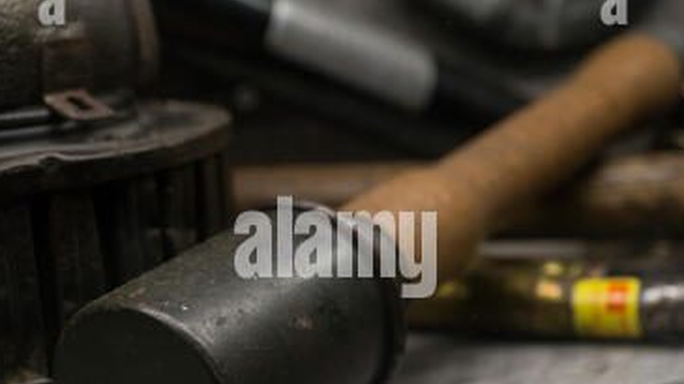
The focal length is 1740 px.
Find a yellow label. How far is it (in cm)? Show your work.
Location: (608, 308)
Opposite edges: (574, 306), (638, 311)
Size in pixels = √((638 - 574)² + (311 - 306)²) = 64 px
True size ≈ 3.0 cm
Distance = focal length · true size / size in pixels = 1740 · 3.0 / 64 = 81.6 cm
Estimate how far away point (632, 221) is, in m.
0.901
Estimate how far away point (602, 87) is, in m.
0.893
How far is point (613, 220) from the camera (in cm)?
90.1
